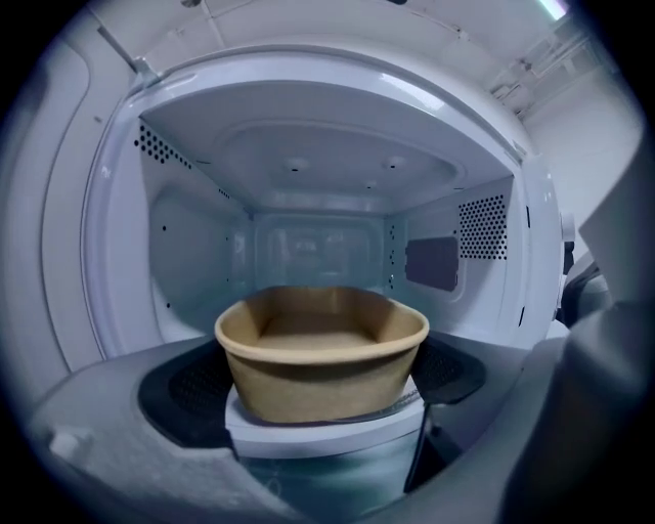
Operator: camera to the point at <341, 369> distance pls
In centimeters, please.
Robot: Roughly 6.4 centimeters
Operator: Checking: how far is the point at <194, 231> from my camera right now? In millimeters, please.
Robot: Roughly 127 millimeters
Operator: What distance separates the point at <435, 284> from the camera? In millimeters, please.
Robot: Roughly 198 millimeters
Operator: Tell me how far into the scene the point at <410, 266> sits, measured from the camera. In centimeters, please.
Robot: Roughly 25.4 centimeters
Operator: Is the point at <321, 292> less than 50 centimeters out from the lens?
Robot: Yes
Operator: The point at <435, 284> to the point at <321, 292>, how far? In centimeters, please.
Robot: Roughly 16.8 centimeters
